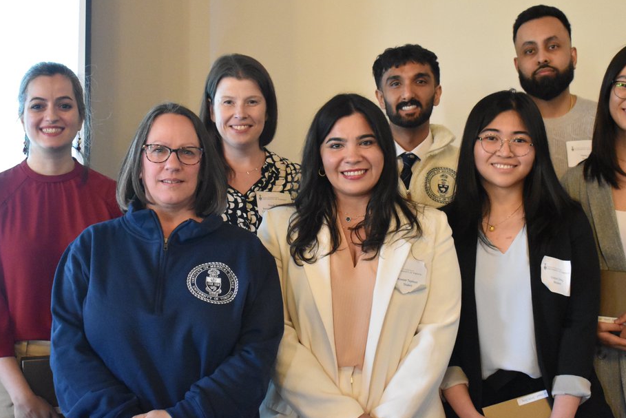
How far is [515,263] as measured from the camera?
2.09m

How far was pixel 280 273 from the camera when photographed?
6.92 feet

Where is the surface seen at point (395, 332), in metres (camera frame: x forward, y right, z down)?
(2.01, 0.25, 0.38)

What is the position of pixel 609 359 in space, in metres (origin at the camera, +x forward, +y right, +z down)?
(2.18, 0.99, 0.50)

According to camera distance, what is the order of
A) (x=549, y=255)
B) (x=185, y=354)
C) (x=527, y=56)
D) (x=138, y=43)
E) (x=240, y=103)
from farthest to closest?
1. (x=138, y=43)
2. (x=527, y=56)
3. (x=240, y=103)
4. (x=549, y=255)
5. (x=185, y=354)

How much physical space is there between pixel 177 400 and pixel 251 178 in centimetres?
96

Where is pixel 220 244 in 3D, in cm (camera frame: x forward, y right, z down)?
(184, -26, 10)

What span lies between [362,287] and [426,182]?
0.77 metres

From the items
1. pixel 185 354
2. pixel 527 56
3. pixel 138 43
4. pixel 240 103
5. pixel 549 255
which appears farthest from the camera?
pixel 138 43

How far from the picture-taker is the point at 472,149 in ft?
7.24

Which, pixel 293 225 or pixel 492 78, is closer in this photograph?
pixel 293 225

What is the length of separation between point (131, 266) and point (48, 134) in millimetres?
756

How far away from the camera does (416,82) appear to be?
2.82 metres

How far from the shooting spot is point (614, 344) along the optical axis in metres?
2.12

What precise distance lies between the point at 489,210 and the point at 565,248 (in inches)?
11.3

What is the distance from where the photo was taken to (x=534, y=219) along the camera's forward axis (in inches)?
83.4

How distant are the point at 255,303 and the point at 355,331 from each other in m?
0.37

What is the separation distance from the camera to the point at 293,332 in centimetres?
205

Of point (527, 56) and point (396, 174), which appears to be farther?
point (527, 56)

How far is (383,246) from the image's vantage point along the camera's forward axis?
6.78ft

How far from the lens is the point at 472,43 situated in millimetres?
3833

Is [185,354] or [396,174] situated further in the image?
[396,174]

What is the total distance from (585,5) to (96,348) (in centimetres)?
330
